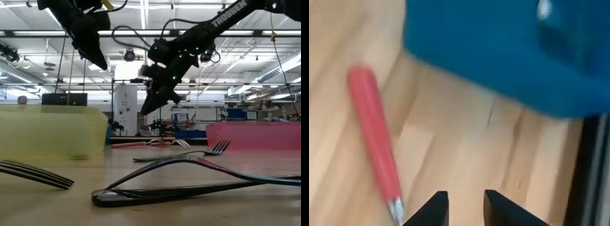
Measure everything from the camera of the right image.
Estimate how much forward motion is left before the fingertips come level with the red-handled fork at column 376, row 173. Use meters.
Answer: 0.072
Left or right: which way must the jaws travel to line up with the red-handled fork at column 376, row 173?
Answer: left
